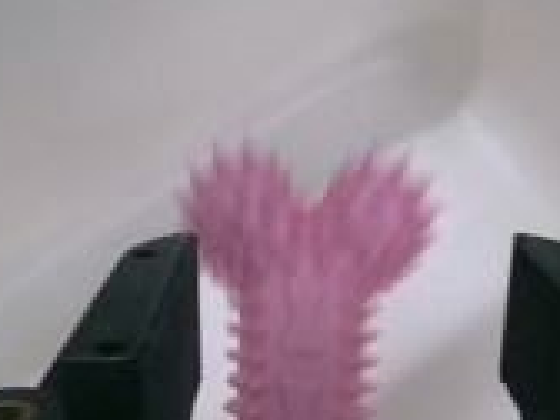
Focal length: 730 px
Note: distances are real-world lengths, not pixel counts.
(1) Can you estimate how far the spot at <468, 1> is from the spot at <101, 95>? Tell me briefly.
Solution: Straight line: 5.0 inches.
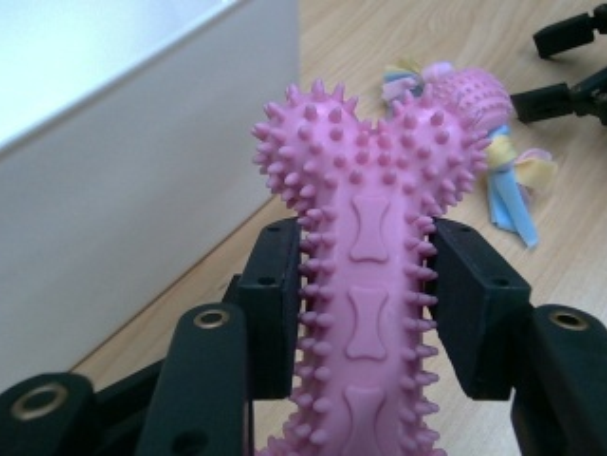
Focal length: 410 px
(2) Can you estimate how far the spot at <587, 331> is from the pink spiky bone-shaped toy located at <365, 236>? Tell me briefly.
Solution: Straight line: 1.5 inches.
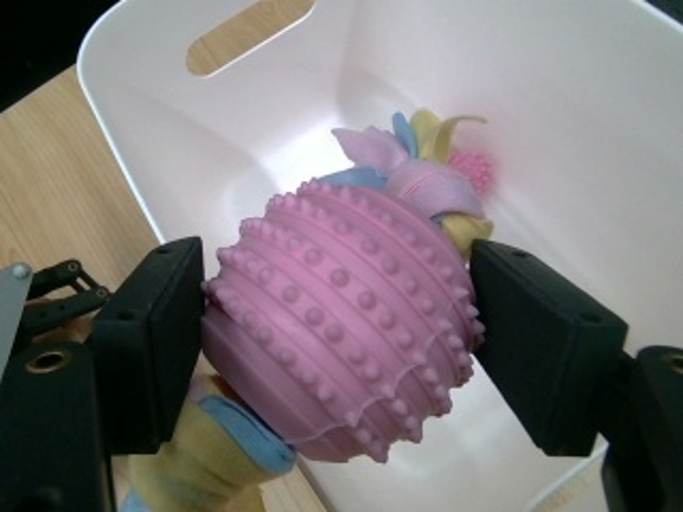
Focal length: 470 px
(3) Can you estimate how far the pink ball located at <342, 321> is from the white bin located at <656, 137>? Tell me briefly.
Solution: Straight line: 7.0 inches.
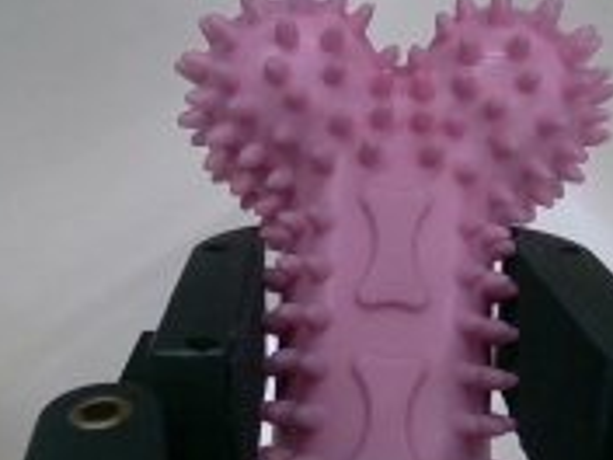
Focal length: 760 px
(4) Can you estimate how far the pink spiky bone located at <391, 301> is from the spot at <161, 158>? Tell me briefly.
Solution: Straight line: 6.9 inches.
